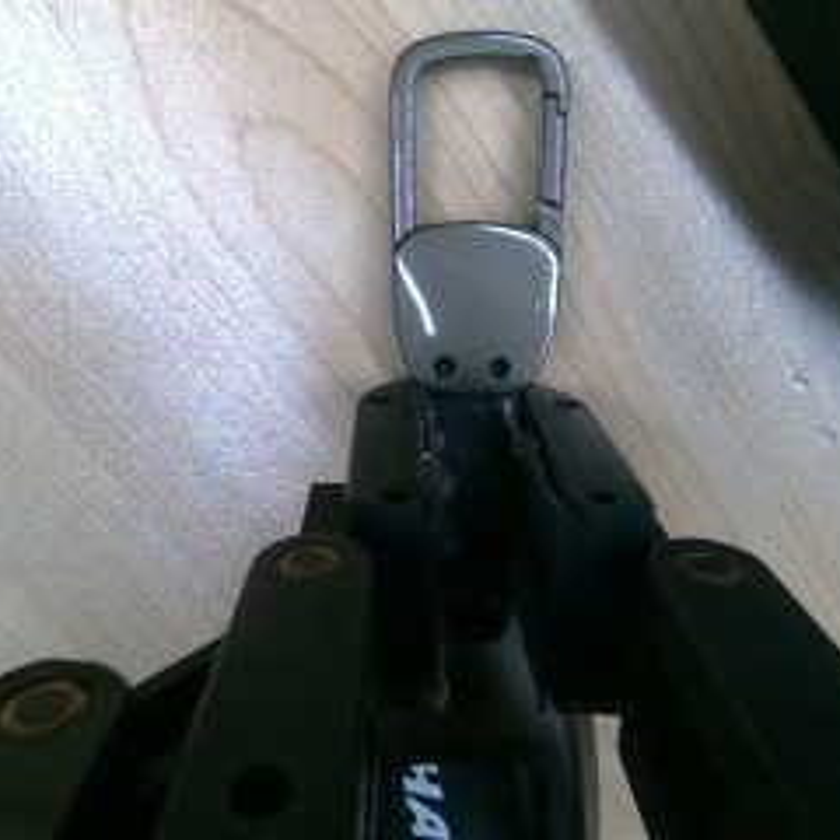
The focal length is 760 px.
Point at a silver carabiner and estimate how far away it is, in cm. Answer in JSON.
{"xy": [477, 271], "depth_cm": 8.0}
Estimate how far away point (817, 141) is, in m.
0.095
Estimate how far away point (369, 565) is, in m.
0.070
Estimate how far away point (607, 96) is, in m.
0.094
